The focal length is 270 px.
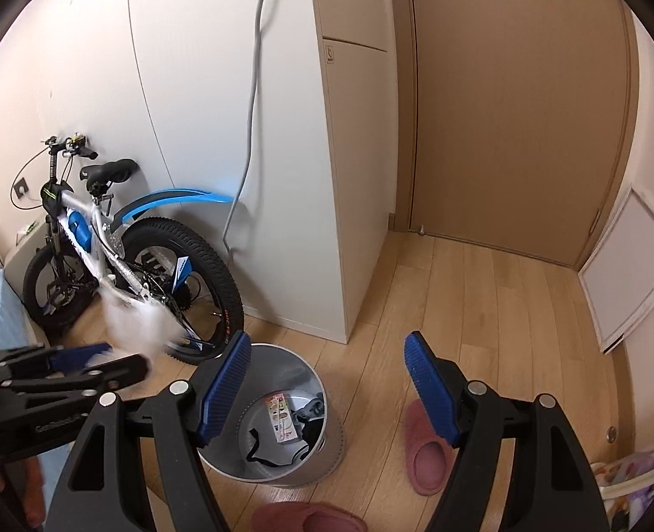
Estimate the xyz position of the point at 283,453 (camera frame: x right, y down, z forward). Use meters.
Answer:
(-0.097, 0.414, 0.474)

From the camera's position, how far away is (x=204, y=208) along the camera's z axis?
53.3 cm

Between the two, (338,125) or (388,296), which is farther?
(388,296)

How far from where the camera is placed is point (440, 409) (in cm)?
7.4

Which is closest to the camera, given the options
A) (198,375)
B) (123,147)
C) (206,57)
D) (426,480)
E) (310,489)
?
(198,375)

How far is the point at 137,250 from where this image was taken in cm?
55.5

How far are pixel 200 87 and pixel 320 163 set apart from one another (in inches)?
9.95

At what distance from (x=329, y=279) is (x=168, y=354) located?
585 millimetres

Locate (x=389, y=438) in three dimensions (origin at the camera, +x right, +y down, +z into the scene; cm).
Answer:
(14.3, 39.5, 50.1)

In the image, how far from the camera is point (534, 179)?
669mm

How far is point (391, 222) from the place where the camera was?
1029 millimetres

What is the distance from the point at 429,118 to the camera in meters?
0.70

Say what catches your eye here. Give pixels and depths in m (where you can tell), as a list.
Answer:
- round grey trash bin [328, 469]
- small printed packet [281, 416]: 0.526 m
- bicycle [126, 266]

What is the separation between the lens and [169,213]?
594 millimetres

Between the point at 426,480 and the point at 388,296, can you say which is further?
the point at 388,296

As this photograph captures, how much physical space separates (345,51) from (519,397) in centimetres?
85.4

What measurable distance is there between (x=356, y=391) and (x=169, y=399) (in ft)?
2.01

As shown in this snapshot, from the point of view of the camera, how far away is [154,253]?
2.080 feet
